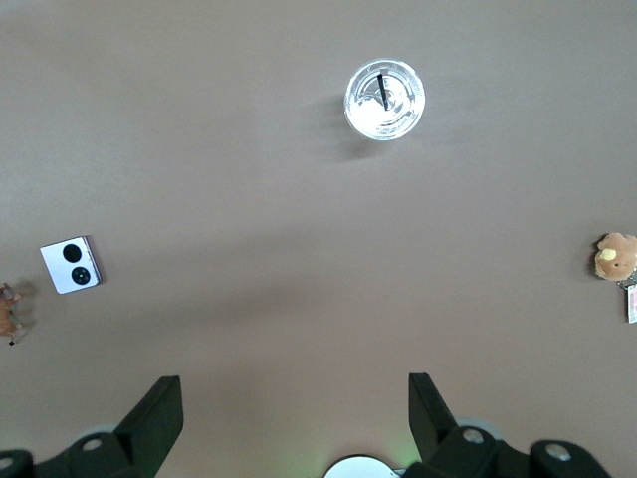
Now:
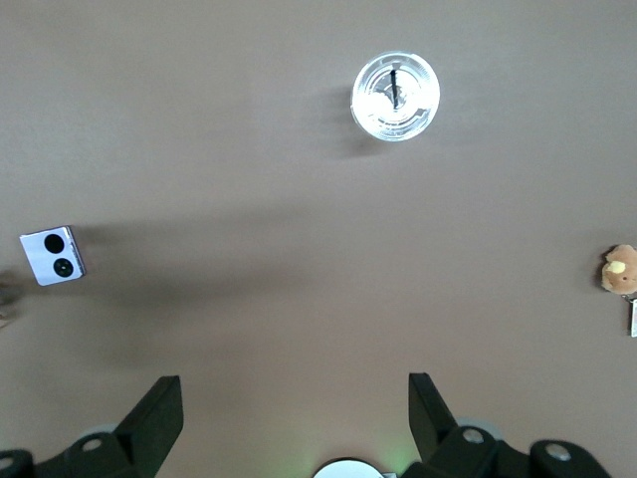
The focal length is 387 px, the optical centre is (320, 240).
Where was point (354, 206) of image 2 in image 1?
[353, 206]
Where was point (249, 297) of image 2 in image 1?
[256, 297]
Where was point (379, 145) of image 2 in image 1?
[374, 148]
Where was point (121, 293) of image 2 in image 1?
[135, 298]
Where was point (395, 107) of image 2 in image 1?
[386, 108]
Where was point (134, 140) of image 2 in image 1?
[145, 153]
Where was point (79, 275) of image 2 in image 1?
[95, 282]
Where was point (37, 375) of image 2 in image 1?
[56, 382]
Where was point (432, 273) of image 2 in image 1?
[431, 268]
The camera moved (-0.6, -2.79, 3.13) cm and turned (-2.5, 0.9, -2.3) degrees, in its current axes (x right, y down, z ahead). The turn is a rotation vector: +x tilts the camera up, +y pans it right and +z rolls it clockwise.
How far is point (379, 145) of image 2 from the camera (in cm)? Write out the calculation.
In image 1: (374, 148)
Lens distortion: small
Corrected for the turn = (374, 148) rotated by (2.5, -0.9, 2.3) degrees = (372, 132)
Disparity in y = 132 - 145 = -13 px
Pixels from centre = 132 - 240 = -108 px
Depth = (focal length · move down - pixels from centre · move ahead) / disparity = (387 · (-2.79) - (-108) · 3.13) / (-13) = (-1079.73 - (-338.04)) / (-13) = -741.69 / (-13) = 57.1 cm
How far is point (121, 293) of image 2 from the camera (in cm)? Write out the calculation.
In image 1: (135, 298)
Lens distortion: small
Corrected for the turn = (135, 298) rotated by (2.5, -0.9, 2.3) degrees = (127, 274)
Disparity in y = 274 - 293 = -19 px
Pixels from centre = 274 - 240 = 34 px
Depth = (focal length · move down - pixels from centre · move ahead) / disparity = (387 · (-2.79) - 34 · 3.13) / (-19) = (-1079.73 - 106.42) / (-19) = -1186.15 / (-19) = 62.4 cm
